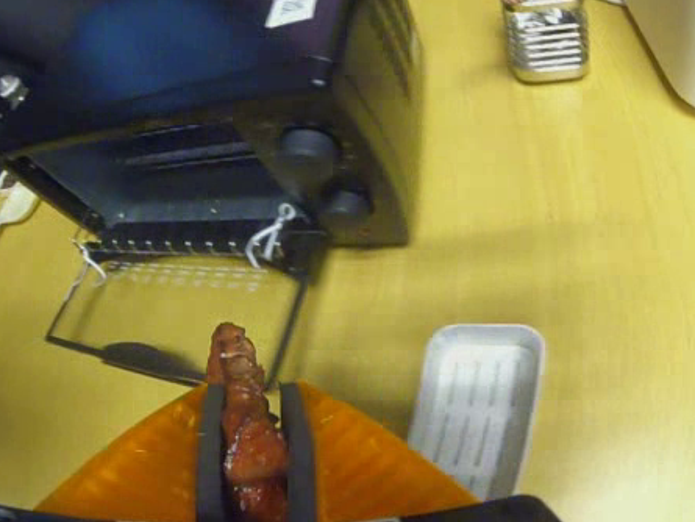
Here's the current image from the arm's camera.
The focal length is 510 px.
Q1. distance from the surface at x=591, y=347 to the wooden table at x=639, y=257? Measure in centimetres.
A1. 8.0 cm

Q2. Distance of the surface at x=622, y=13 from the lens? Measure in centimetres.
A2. Around 42.1 cm.

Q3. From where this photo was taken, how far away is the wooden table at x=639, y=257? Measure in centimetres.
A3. Its depth is about 32.2 cm.

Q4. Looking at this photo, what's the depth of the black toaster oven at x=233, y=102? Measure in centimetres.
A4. About 25.8 cm.

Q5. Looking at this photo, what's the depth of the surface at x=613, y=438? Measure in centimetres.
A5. The depth is 27.4 cm.

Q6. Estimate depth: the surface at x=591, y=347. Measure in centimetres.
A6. 30.9 cm from the camera.

